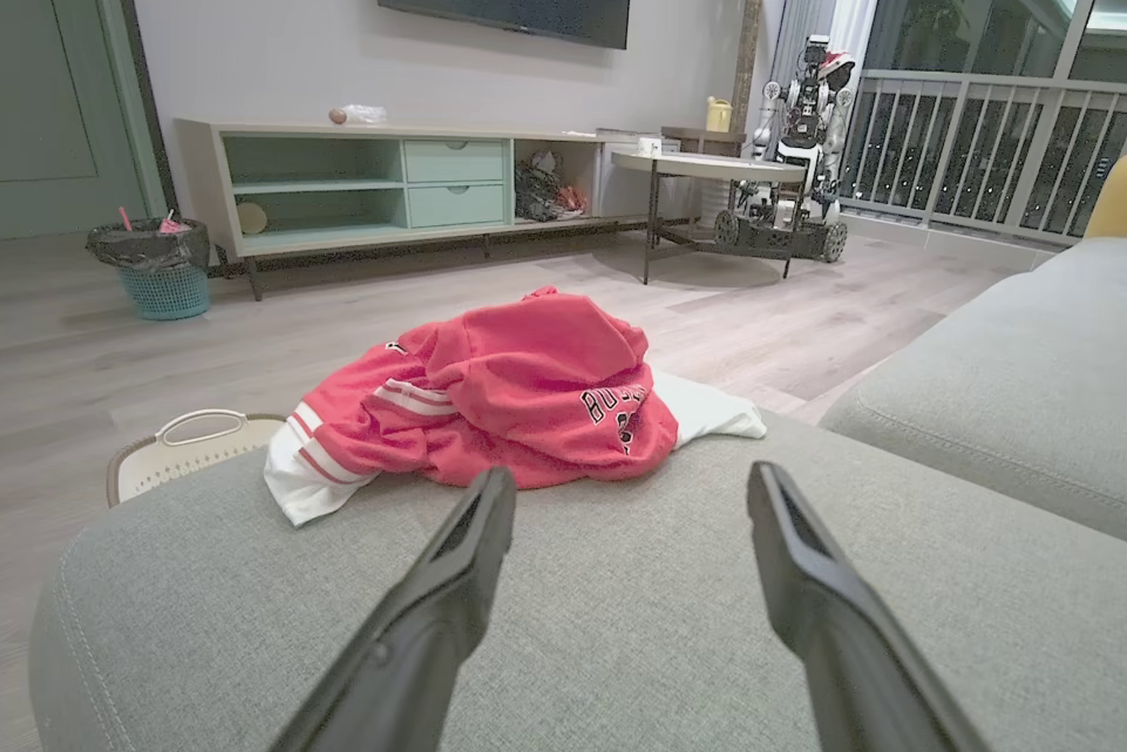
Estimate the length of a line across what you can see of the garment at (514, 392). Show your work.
True size ≈ 25.8 cm
Edge pixels: (283, 426), (652, 373)
Size in the image = √((652 - 283)² + (426 - 373)²) = 373 px
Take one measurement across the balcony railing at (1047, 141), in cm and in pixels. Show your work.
True size ≈ 84.9 cm
Edge pixels: (1041, 239), (1052, 80)
Size in the image = √((1052 - 1041)² + (239 - 80)²) = 159 px
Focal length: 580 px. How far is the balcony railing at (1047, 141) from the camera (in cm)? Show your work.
Distance = focal length × true size / size in the image = 580 × 84.9 / 159 = 309.7 cm
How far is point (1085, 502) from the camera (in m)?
0.51
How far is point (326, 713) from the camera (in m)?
0.06
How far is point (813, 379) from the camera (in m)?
1.57
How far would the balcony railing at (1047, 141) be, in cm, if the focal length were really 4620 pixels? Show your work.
Distance = focal length × true size / size in the image = 4620 × 84.9 / 159 = 2466.9 cm
